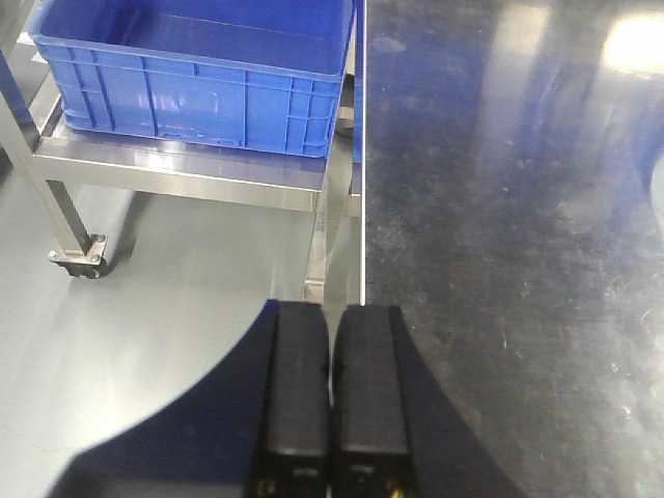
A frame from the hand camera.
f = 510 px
In terms of depth, which comes first from the camera: the table at column 498, row 208 or the point at column 364, row 44? Write "None" for anything that's not in the picture.
Answer:
table at column 498, row 208
Tell me the distance from the camera to the point at column 247, row 264. Give it in metres. No need to be exact. Digits only.
Answer:
1.20
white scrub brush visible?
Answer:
Nope
Estimate the camera's range to the blue crate at column 198, row 73. Give it in metres. No need to be exact. Digits only. Write "None" for anything that's not in the picture.
Answer:
0.70
Depth of the point at column 54, row 333 from the viewer? Give it in metres. No need to be exact. Digits only.
Answer:
1.05
